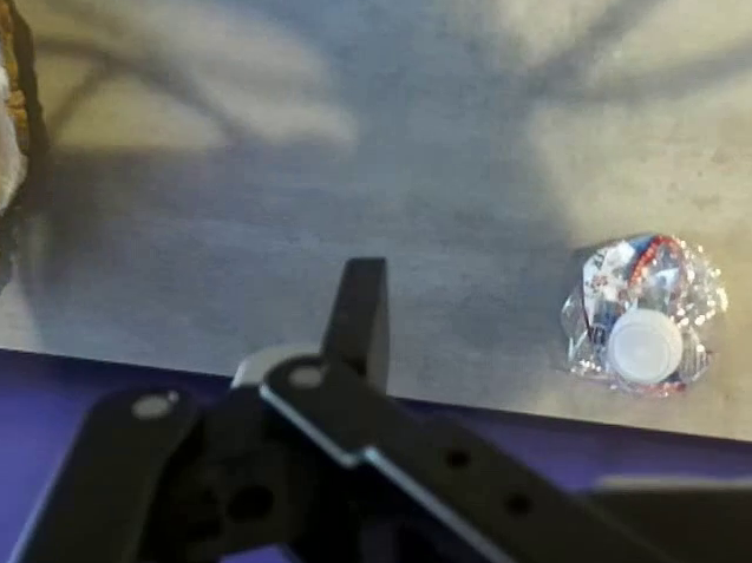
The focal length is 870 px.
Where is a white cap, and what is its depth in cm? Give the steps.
Position in the image: (643, 353)
Endpoints: (641, 384), (649, 310)
Size in the image = √((649 - 641)² + (384 - 310)²) = 74 px
Real size ≈ 3.0 cm
Depth = focal length · real size / size in the image = 870 · 3.0 / 74 = 35.3 cm
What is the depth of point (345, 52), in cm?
39.3
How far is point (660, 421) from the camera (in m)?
0.420
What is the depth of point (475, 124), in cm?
39.1
